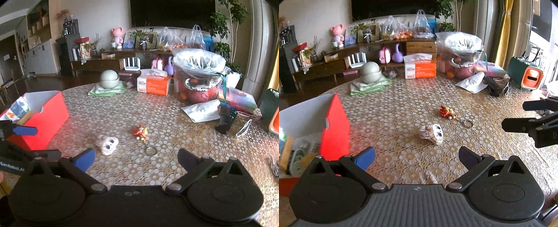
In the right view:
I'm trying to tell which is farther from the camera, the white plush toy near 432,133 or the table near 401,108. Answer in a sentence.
For the white plush toy near 432,133 versus the table near 401,108, the deeper object is the table.
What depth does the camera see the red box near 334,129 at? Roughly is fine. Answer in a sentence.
Seen from the camera, the red box near 334,129 lies at a depth of 22 centimetres.
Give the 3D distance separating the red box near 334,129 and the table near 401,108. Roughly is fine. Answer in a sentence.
The straight-line distance between the red box near 334,129 and the table near 401,108 is 21 centimetres.
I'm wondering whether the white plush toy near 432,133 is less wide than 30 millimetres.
No
